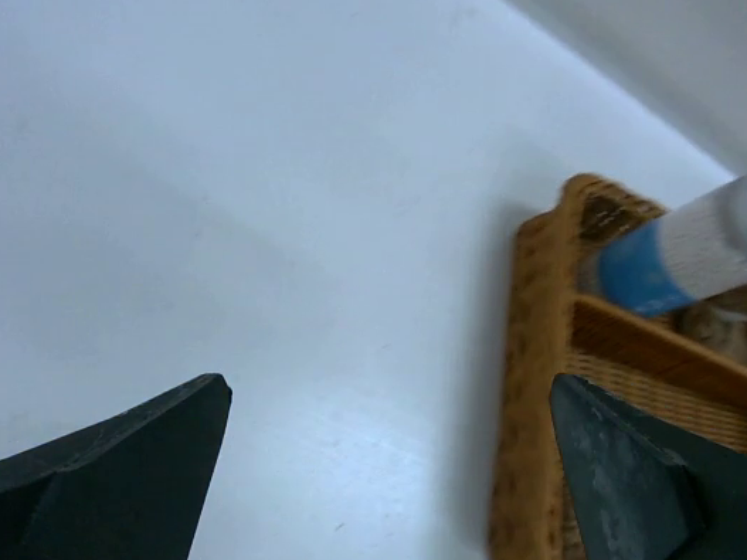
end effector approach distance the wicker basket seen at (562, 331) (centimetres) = 12.8
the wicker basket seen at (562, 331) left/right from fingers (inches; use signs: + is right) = 3.9
